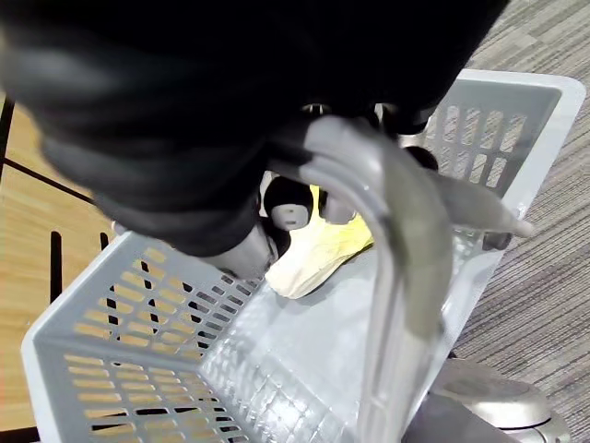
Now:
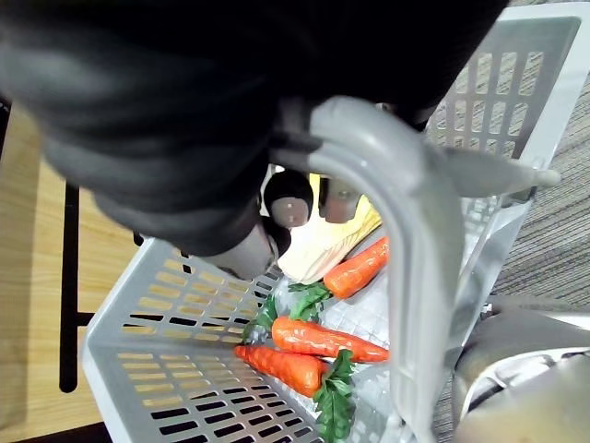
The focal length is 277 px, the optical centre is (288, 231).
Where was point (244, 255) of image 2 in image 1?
on the gripper
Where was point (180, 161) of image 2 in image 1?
on the gripper
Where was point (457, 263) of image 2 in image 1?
moved
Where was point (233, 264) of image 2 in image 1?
on the gripper
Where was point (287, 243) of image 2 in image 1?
on the gripper
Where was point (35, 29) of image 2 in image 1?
on the gripper
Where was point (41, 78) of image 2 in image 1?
on the gripper
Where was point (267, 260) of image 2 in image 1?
on the gripper
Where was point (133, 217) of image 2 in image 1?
on the gripper
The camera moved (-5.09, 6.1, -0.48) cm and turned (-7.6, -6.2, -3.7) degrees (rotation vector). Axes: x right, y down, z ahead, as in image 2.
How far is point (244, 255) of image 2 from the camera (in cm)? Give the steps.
In image 1: it moves with the camera, so can't triangulate
Depth ≈ 9.4 cm
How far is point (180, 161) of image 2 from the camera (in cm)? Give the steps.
In image 1: it moves with the camera, so can't triangulate
Depth ≈ 5.4 cm
